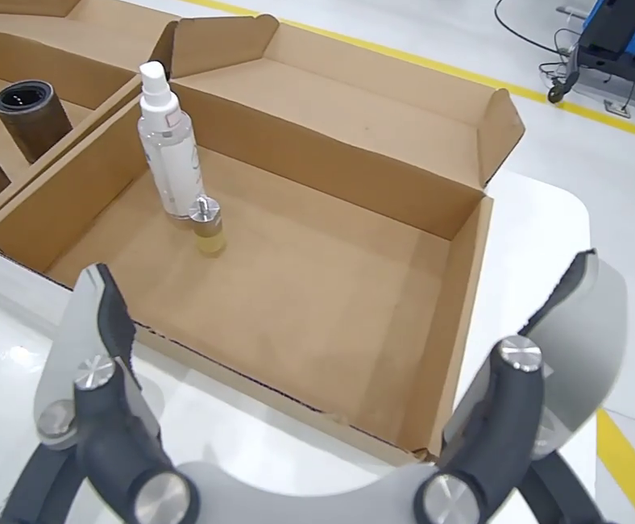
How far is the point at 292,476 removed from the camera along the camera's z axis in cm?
26.1

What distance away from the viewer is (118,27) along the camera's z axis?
0.559 m

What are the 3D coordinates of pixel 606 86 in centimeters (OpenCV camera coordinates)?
(141.5, -85.9, 174.0)

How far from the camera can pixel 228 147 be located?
399 mm

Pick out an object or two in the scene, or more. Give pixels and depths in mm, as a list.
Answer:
- dark cylinder (28,120): 326 mm
- spray bottle (169,142): 285 mm

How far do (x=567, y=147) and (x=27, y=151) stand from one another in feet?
5.608

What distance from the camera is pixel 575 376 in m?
0.081

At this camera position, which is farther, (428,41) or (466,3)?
(466,3)

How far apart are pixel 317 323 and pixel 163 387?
0.123m

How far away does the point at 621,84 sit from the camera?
69.58 inches

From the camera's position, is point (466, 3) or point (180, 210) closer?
point (180, 210)

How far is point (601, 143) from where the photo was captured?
148.6 centimetres

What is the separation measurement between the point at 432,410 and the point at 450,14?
2.393m

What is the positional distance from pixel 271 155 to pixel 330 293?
0.157 metres

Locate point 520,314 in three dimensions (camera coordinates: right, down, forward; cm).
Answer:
(17.8, 4.6, 33.7)

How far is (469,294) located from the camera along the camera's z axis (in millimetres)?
260

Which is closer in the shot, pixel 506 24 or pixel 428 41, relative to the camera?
pixel 428 41

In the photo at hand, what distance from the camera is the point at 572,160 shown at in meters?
1.409
